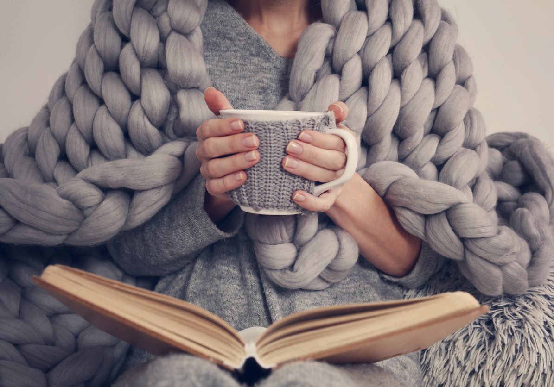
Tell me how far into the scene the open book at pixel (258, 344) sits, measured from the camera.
Looks like 46.7cm.
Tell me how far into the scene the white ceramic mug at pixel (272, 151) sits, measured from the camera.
Looks like 55.5cm.
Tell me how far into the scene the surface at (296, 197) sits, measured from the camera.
Looks like 56.4cm.
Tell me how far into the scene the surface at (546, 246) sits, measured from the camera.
Looks like 65.8cm.
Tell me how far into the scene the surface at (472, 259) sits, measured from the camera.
Looks like 64.4cm.
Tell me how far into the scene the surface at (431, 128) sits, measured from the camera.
Looks like 71.3cm.
